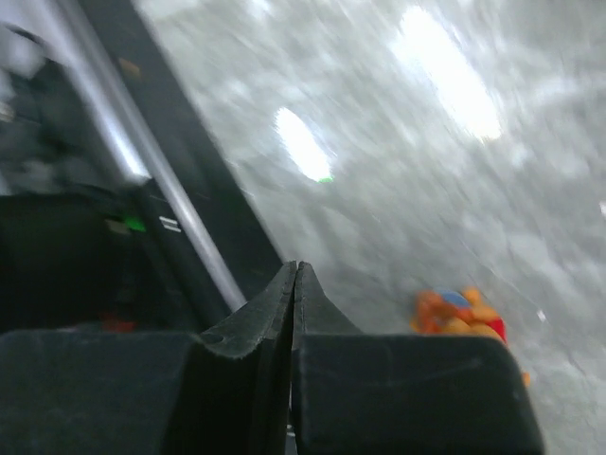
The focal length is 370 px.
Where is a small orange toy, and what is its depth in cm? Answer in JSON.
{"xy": [445, 312], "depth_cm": 13.1}
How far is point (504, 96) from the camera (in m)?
0.136
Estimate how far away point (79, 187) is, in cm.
18.3
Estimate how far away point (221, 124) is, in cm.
17.2
